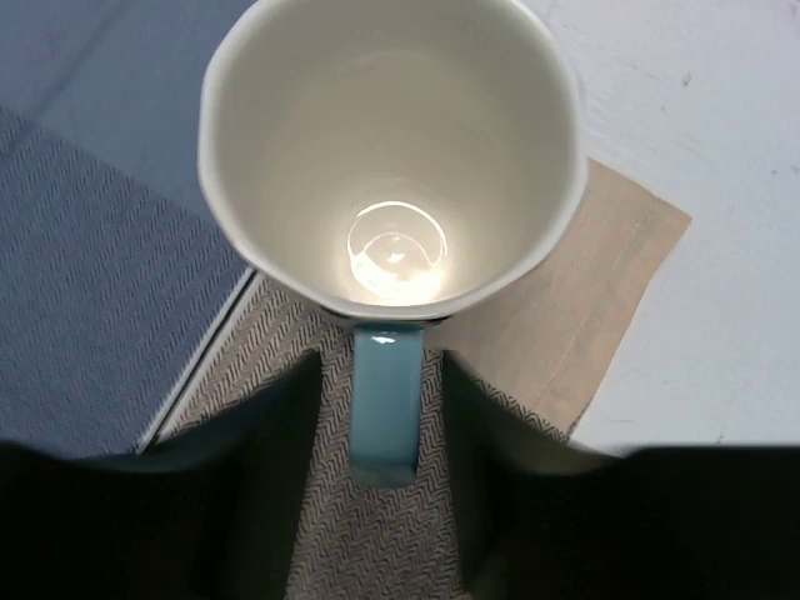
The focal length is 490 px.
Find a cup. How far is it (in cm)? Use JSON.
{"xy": [393, 161], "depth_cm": 15.2}
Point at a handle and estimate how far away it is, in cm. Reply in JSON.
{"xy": [388, 371], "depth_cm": 10.5}
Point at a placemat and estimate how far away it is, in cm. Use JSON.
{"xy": [368, 543], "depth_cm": 18.9}
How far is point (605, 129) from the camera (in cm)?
22.0
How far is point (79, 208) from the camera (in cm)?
20.9
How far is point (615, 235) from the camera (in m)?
0.21
